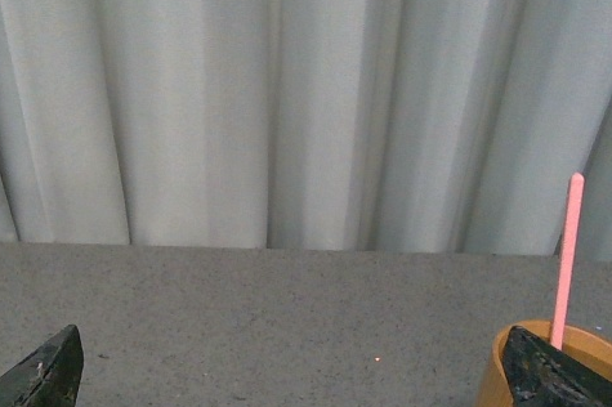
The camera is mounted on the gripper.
Is the pink chopstick at (577, 182) sitting left or right of the fingertips?
Answer:
Right
Given the gripper's current pointing direction, how far ahead of the fingertips is the pink chopstick at (577, 182)?
Answer:
211 millimeters
